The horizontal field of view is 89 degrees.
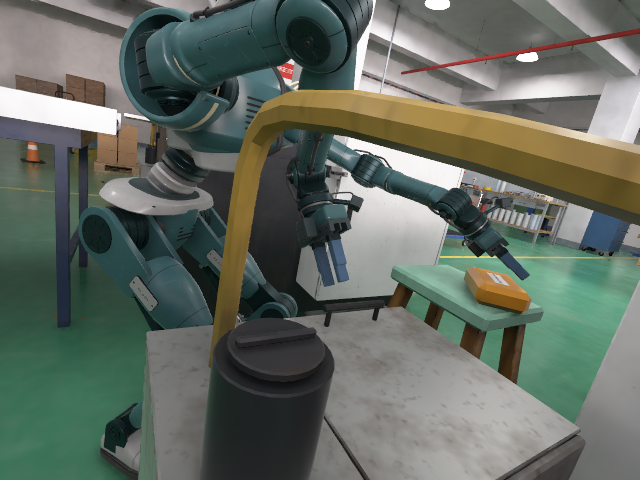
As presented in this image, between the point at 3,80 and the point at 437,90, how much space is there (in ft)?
44.610

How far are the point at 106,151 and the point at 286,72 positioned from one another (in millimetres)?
3839

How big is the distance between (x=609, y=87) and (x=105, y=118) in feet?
28.532

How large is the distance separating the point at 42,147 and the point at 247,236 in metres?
9.062

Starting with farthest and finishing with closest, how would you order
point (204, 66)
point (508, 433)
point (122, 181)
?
point (122, 181) > point (204, 66) > point (508, 433)

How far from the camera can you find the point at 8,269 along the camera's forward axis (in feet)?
5.678

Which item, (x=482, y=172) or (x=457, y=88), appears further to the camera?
(x=457, y=88)

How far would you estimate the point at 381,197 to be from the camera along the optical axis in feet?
5.009

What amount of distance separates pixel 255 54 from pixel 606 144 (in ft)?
1.220

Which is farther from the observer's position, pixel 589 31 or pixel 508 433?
pixel 589 31

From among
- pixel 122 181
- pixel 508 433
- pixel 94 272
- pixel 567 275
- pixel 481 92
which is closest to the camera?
pixel 508 433

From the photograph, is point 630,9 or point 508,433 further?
point 630,9

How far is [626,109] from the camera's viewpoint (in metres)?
6.153

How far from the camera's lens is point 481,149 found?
5.80 inches

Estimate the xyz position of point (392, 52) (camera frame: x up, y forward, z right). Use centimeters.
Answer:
(461.5, 797.2, 178.4)

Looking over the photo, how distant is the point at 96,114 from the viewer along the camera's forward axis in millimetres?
1175

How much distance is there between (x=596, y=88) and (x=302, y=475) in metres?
9.270

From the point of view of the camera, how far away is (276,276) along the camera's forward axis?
1.657m

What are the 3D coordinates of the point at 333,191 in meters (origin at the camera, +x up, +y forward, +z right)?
(0.214, 1.428, 0.060)

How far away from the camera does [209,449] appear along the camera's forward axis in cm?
25.2

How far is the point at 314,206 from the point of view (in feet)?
1.899

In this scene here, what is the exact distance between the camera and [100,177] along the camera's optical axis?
4.807m

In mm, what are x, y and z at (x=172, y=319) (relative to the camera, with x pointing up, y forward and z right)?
(-167, 680, -310)
